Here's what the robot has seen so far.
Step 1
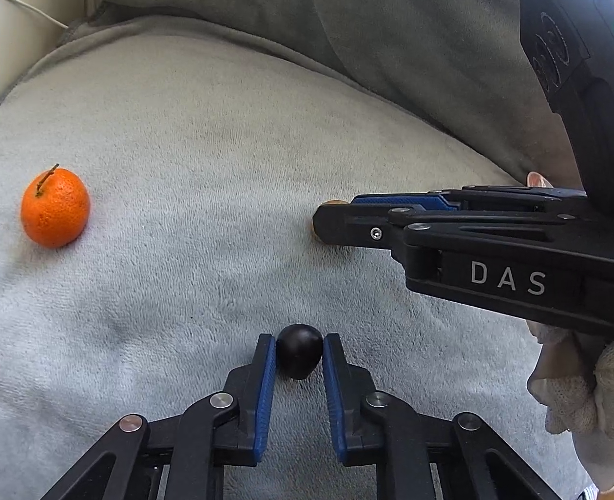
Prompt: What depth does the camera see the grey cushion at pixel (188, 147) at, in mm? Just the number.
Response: 157

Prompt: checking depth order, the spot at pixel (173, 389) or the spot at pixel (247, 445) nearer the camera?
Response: spot at pixel (247, 445)

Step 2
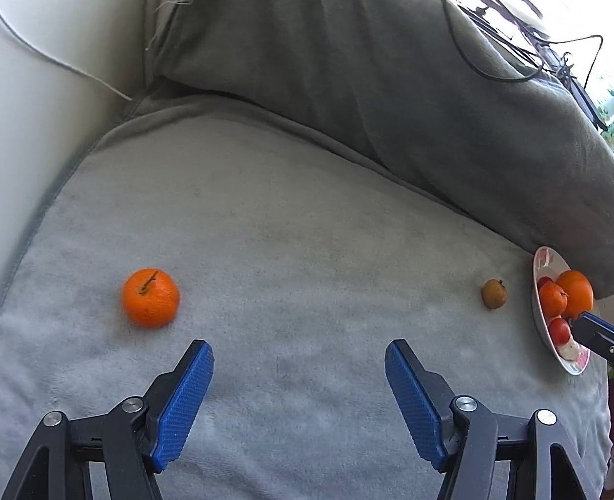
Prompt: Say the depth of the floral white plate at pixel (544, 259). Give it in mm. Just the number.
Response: 316

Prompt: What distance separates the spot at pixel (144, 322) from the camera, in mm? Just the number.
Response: 154

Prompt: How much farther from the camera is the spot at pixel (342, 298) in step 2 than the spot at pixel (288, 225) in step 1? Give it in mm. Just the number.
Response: 64

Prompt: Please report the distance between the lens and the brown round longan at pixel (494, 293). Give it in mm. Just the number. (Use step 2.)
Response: 255

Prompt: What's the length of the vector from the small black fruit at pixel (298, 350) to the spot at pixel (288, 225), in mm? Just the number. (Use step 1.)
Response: 69

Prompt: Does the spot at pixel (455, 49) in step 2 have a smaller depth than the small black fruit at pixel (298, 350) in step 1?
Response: No

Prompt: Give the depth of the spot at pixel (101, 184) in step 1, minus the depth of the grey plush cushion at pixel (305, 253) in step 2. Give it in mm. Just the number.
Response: -102

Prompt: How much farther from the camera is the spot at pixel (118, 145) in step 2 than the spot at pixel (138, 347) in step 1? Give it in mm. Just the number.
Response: 117

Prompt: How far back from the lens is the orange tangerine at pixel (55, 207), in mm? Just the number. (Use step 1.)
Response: 93

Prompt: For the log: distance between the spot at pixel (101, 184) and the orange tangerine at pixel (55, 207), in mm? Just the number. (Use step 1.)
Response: 38

